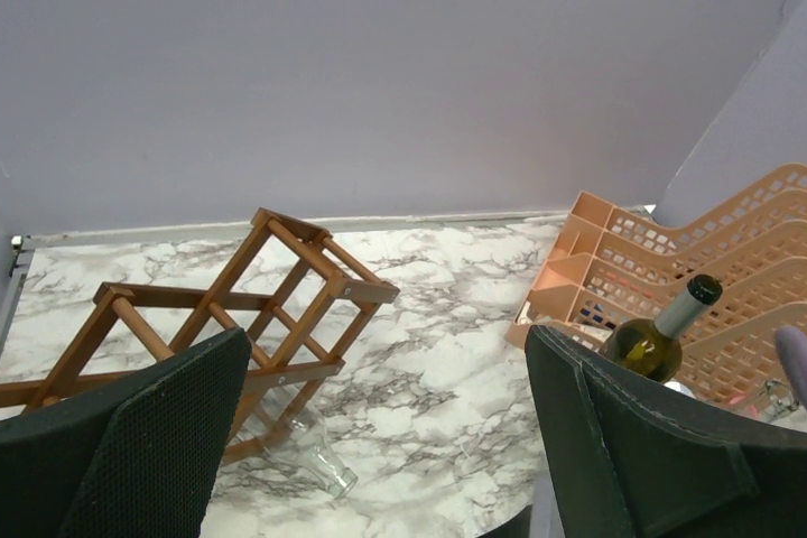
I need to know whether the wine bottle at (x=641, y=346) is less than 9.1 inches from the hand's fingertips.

No

